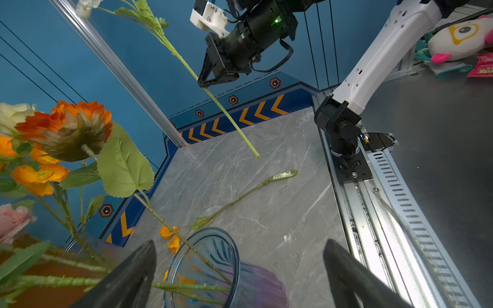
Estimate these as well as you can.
Q: How far laterally do the gripper fingers have to travel to be aligned with the orange flower at pixel column 284, row 174 in centimetres? A rough figure will do. Reply in plain English.
A: Taken left-right from the claw, the orange flower at pixel column 284, row 174 is located 14 centimeters right.
Q: Advance the TCP 20 centimeters along its approach direction: would it remain short of the orange flower at pixel column 284, row 174? (Y/N)
A: Y
